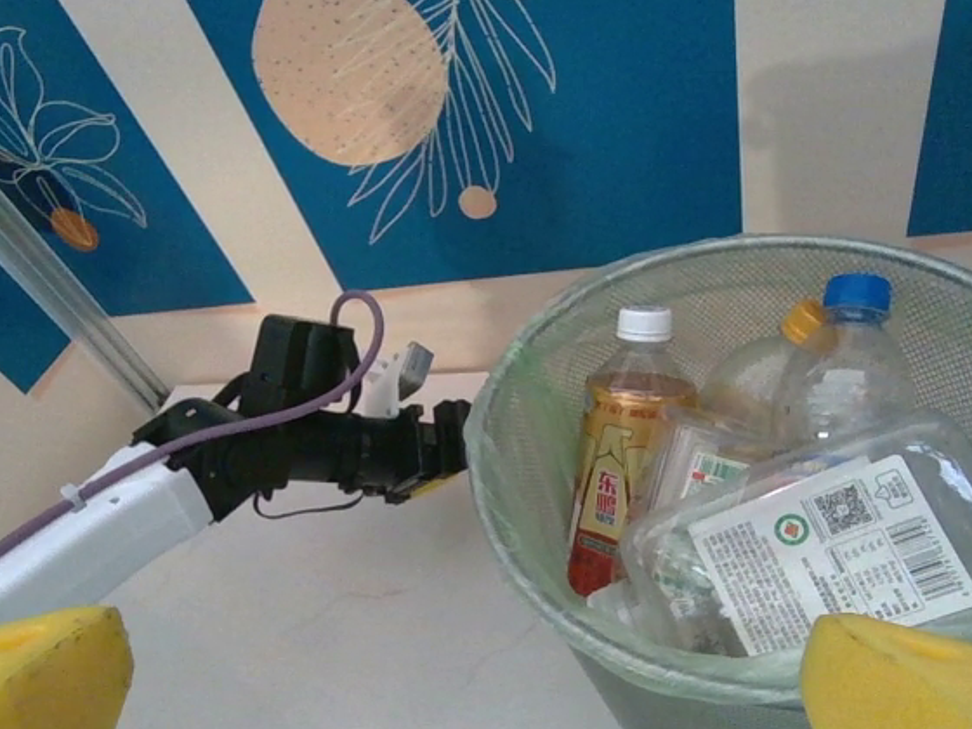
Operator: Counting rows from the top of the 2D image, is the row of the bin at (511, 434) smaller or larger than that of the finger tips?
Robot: The row number is smaller for the bin at (511, 434).
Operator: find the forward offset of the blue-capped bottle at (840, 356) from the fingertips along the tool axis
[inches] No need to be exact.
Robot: 10 in.
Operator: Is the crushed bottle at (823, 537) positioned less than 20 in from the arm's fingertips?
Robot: yes
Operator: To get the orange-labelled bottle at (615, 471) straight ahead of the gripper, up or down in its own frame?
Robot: It's down in the gripper's frame.
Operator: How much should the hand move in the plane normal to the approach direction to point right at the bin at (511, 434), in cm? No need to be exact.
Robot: The gripper should go 3 cm to the right and 11 cm down.
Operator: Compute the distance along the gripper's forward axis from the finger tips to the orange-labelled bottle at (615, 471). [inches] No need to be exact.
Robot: 10 in ahead.
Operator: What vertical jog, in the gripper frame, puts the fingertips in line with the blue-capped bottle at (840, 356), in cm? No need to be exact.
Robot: It's 6 cm down in the gripper's frame.
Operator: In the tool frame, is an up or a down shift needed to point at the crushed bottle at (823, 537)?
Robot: The gripper should go down.
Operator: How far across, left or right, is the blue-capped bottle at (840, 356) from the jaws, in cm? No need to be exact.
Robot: Should be 19 cm to the right.
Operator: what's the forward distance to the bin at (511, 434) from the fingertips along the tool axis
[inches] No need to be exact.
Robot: About 10 in along the axis.
